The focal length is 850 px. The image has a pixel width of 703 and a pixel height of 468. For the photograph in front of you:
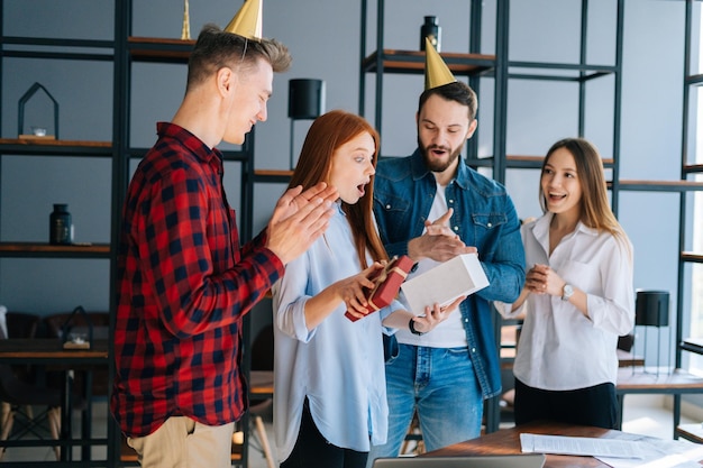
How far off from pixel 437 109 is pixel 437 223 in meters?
0.37

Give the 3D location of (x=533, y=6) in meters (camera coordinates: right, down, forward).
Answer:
(1.60, -2.00, 7.46)

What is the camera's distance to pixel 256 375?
405 centimetres

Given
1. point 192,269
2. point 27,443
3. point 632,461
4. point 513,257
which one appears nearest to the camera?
point 192,269

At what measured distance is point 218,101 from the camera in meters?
1.77

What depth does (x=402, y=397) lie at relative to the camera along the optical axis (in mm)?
2557

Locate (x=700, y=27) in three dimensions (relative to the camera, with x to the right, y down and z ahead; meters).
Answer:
(2.81, -1.66, 6.86)

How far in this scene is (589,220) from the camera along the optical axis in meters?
2.92

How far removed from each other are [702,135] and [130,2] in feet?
16.6

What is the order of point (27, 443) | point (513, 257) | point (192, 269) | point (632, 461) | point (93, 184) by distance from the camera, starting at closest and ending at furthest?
point (192, 269)
point (632, 461)
point (513, 257)
point (27, 443)
point (93, 184)

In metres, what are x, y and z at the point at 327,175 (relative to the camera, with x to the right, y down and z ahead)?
(-0.06, -0.15, 2.20)

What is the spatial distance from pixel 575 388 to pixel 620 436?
499 millimetres

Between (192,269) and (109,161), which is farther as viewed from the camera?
(109,161)

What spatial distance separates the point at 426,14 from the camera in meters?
7.33

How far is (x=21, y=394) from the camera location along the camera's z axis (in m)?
5.01

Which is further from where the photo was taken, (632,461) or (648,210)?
(648,210)

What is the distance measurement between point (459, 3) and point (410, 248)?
543 centimetres

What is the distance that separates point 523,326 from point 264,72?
1.57 meters

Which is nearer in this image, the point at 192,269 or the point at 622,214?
the point at 192,269

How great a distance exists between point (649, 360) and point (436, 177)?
5.46 metres

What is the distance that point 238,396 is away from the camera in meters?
1.79

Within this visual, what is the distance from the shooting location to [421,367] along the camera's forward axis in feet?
8.31

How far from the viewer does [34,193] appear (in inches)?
268
